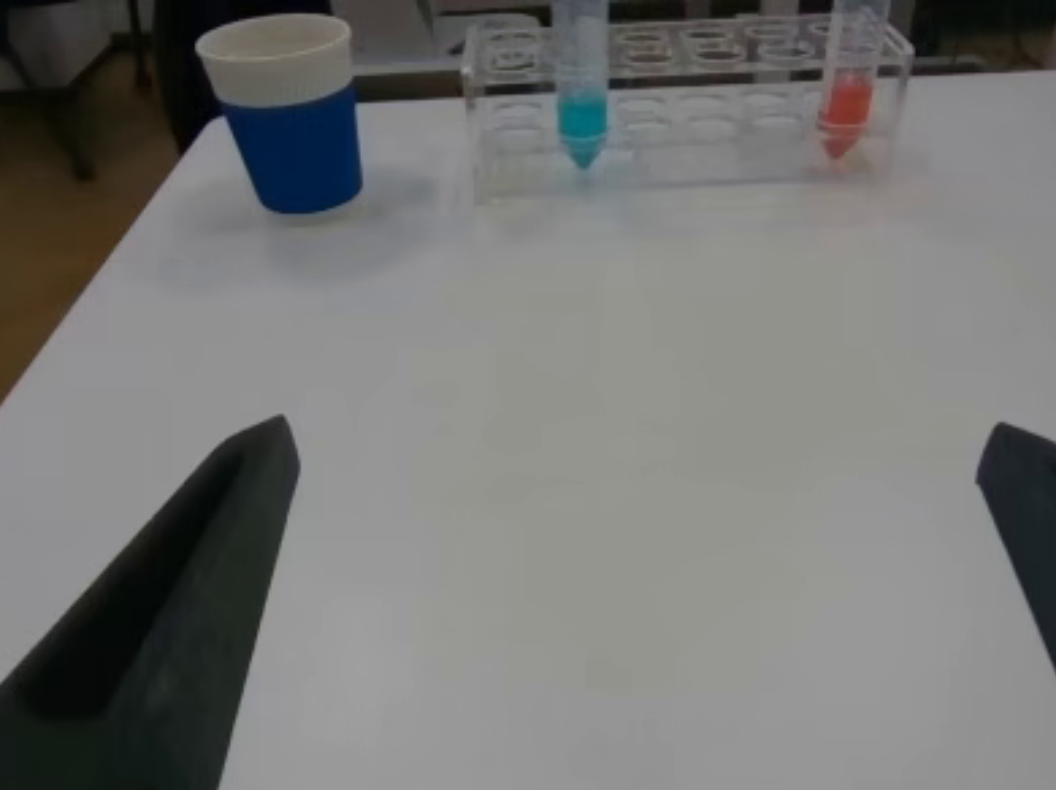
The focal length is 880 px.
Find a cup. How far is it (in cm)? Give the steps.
Position in the image: (299, 152)
Opposite edges: (228, 119), (352, 109)
Size in the image = √((352 − 228)² + (119 − 109)²) = 124 px
Real size ≈ 6.3 cm
Depth = focal length × real size ÷ size in the image = 880 × 6.3 ÷ 124 = 44.7 cm
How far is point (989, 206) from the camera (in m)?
0.476
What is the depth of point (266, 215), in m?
0.495
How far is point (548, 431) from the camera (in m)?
0.352
